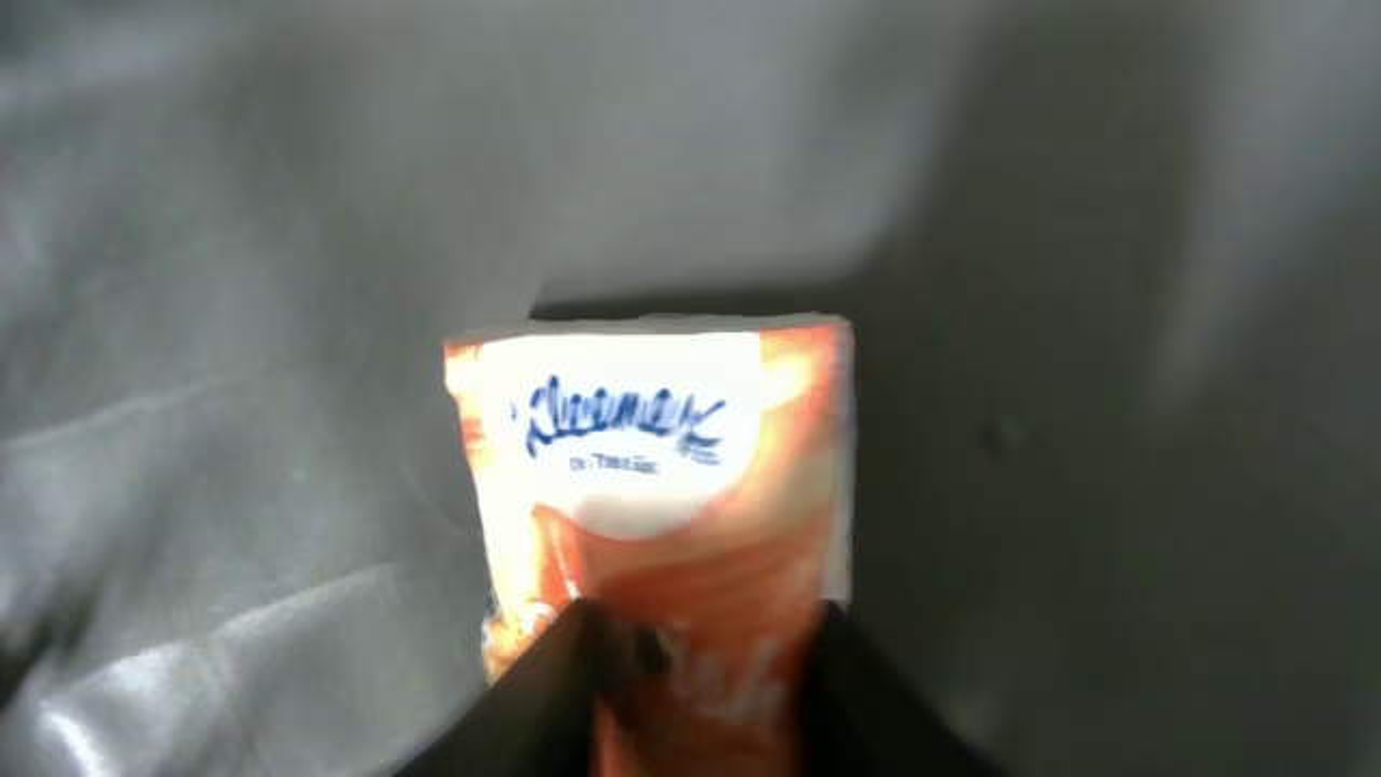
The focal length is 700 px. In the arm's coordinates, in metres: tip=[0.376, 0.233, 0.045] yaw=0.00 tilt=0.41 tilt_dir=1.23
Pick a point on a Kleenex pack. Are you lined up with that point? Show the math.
Kleenex pack: at (657, 452)
Spot straight below the gripper: (688, 637)
Error right in the picture ≈ -0.006 m
Error up in the picture ≈ 0.028 m
Picture right, in the arm's axes = (cos(yaw), sin(yaw)) = (cos(0.00), sin(0.00)) = (1.000, 0.000)
Picture up, in the arm's axes = (-sin(yaw), cos(yaw)) = (0.000, 1.000)
Move = error right × picture right + error up × picture up = -0.006 × (1.000, 0.000) + 0.028 × (0.000, 1.000) = (-0.006, 0.028) m
Goal = tip + move = (0.376, 0.233) + (-0.006, 0.028) = (0.370, 0.261) m
Length of the move = √((-0.006)² + 0.028²) = 0.029 m
Lined up (within 0.02 m)? 0.029 ≥ 0.02, so no
